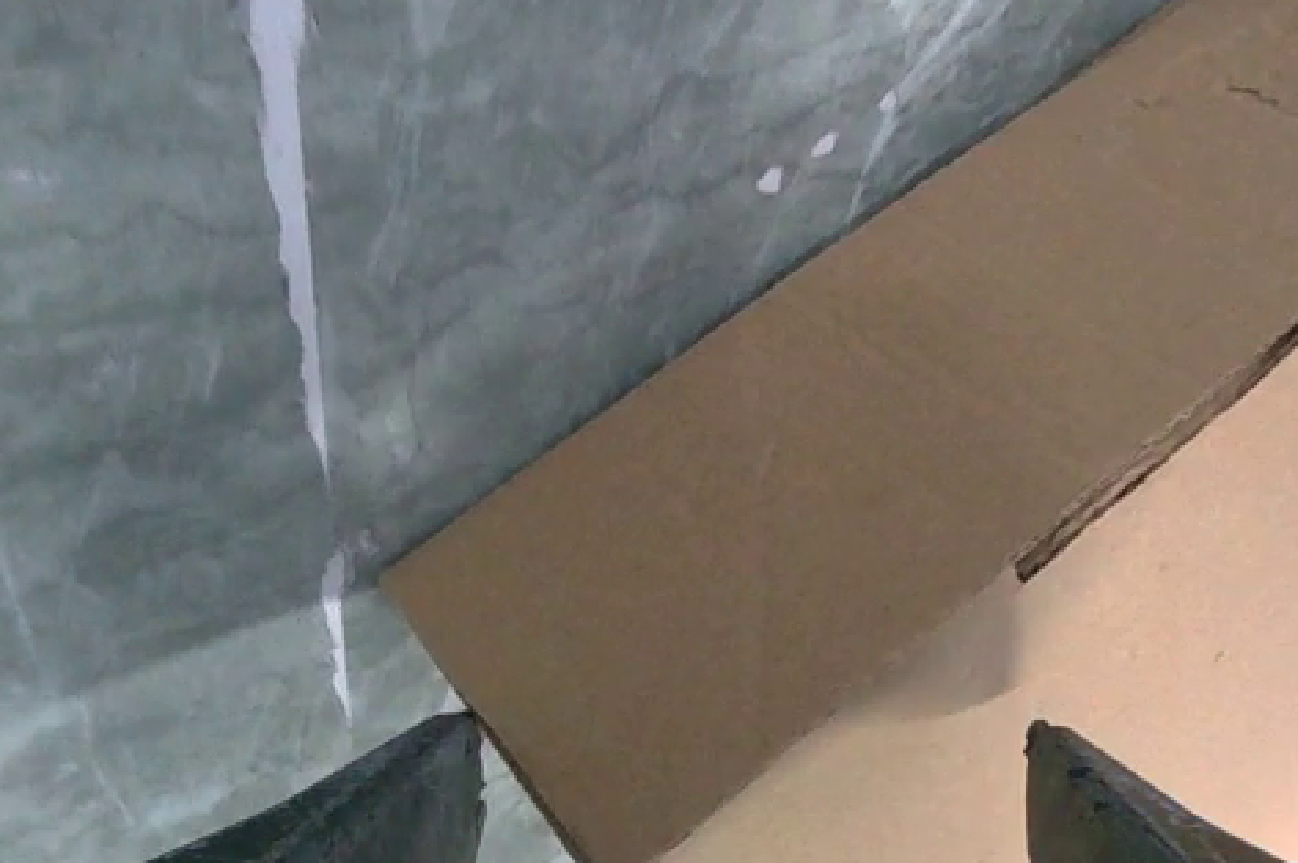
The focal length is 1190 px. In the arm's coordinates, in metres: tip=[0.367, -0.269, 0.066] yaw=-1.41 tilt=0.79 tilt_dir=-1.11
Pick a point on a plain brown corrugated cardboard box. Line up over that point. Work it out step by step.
Plain brown corrugated cardboard box: pixel (1186, 295)
Going straight down, the gripper lands at: (751, 742)
Gap right in the picture ≈ 0.073 m
Gap up in the picture ≈ 0.040 m
Picture right, in the arm's axes = (cos(yaw), sin(yaw)) = (cos(-1.41), sin(-1.41)) = (0.160, -0.987)
Picture up, in the arm's axes = (-sin(yaw), cos(yaw)) = (0.987, 0.160)
Move = gap right * picture right + gap up * picture up = 0.073 * (0.160, -0.987) + 0.040 * (0.987, 0.160) = (0.051, -0.066) m
New position = tip + move = (0.367, -0.269) + (0.051, -0.066) = (0.418, -0.335) m
Distance to move = sqrt(0.051^2 + (-0.066)^2) = 0.083 m
Lined up before the move (within 0.02 m)? 0.083 >= 0.02, so no
